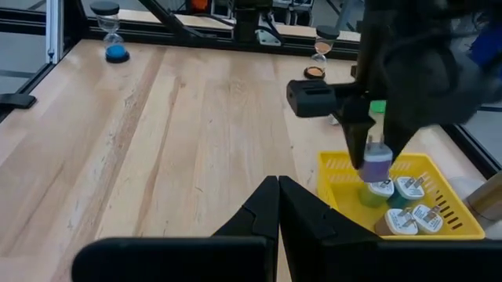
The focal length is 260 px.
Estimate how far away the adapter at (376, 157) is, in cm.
28.8
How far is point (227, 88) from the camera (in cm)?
48.0
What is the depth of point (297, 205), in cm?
7.6
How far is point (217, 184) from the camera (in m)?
0.327
